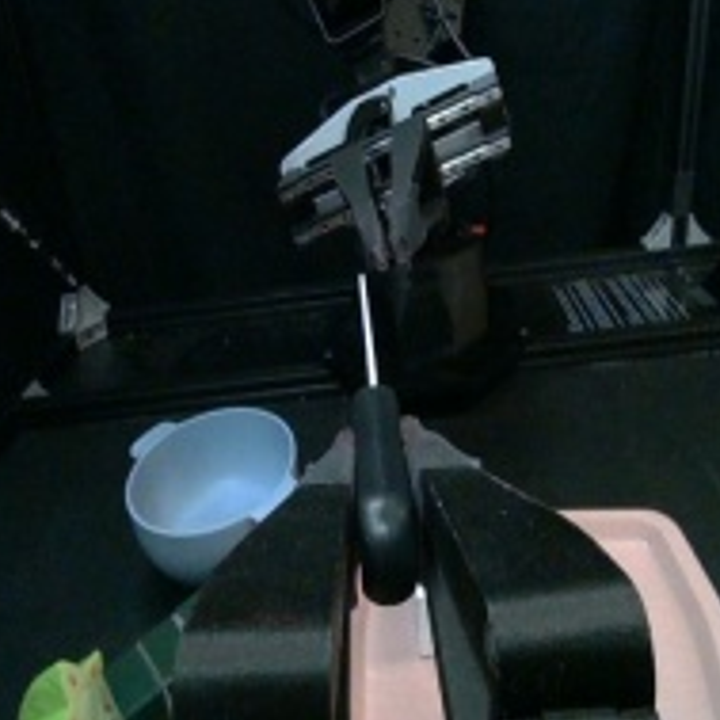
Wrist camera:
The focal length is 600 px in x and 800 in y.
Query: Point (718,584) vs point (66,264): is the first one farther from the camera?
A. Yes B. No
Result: B. No
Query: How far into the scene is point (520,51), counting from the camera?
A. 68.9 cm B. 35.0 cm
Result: A. 68.9 cm
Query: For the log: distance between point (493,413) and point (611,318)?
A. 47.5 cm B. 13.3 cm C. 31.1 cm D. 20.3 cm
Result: D. 20.3 cm
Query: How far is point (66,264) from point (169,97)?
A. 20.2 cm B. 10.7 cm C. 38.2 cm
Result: A. 20.2 cm
